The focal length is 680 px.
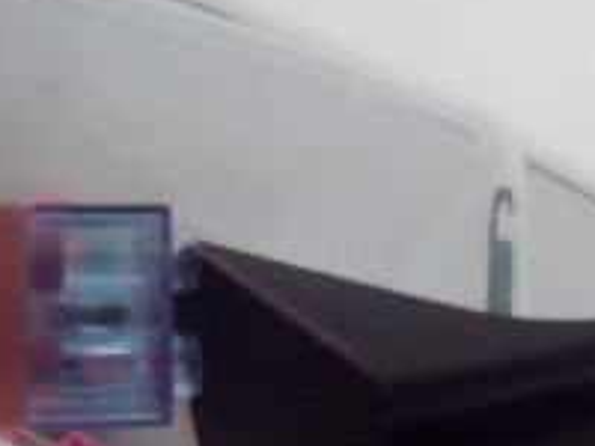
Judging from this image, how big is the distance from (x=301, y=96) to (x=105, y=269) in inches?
6.62

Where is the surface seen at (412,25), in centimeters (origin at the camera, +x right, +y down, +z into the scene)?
(9.6, -14.9, 51.8)

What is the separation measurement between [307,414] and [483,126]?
204 millimetres

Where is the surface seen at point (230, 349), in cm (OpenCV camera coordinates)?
(-0.9, 1.9, 10.0)

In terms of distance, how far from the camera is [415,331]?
78mm

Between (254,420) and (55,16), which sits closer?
(254,420)

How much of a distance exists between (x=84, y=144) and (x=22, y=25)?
0.06 m

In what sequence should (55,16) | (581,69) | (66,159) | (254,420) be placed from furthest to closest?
(581,69), (66,159), (55,16), (254,420)

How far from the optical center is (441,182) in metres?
0.28

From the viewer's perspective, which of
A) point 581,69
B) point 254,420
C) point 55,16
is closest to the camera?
point 254,420

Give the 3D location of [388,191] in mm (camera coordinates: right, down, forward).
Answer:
(39, -12, 288)

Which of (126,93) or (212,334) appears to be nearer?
(212,334)

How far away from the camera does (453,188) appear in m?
0.27

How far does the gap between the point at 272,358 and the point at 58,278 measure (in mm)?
42

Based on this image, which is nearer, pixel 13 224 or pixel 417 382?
pixel 417 382

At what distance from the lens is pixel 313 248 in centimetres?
31.7

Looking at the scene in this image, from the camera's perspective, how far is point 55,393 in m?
0.10

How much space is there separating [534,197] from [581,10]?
14.4 cm

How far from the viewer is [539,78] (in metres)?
0.51

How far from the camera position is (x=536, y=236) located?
493mm

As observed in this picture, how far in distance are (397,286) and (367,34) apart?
11.55 inches

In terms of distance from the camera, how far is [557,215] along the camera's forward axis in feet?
1.69

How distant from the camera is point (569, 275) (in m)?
0.48
